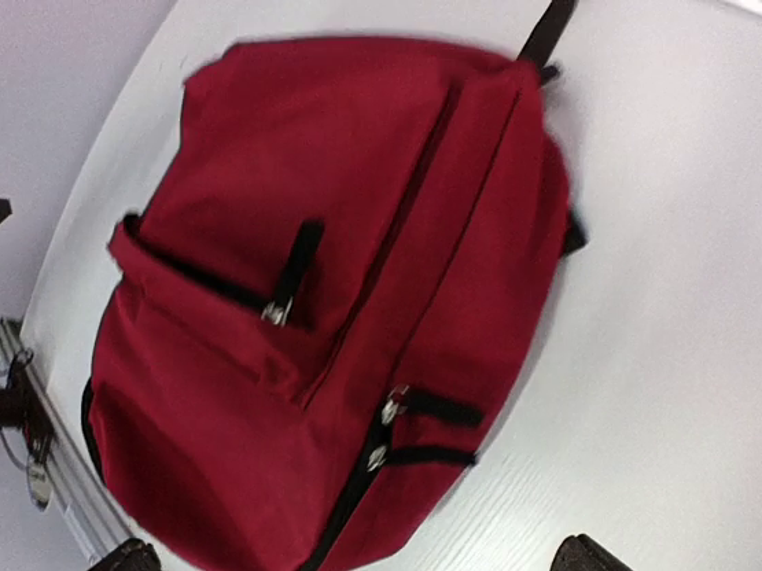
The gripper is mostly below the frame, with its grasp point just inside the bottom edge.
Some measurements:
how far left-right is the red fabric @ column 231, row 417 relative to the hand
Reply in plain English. Lining my fingers up with the red fabric @ column 231, row 417 takes a sideways move of 77 mm to the left.
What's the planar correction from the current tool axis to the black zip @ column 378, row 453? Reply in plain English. The in-plane displacement from the gripper axis to the black zip @ column 378, row 453 amounts to 7 mm to the right and 75 mm down.
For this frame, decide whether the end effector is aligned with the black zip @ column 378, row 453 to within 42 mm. No.
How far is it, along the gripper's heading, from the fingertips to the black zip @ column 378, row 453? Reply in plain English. The along-axis distance from the fingertips to the black zip @ column 378, row 453 works out to 123 mm.
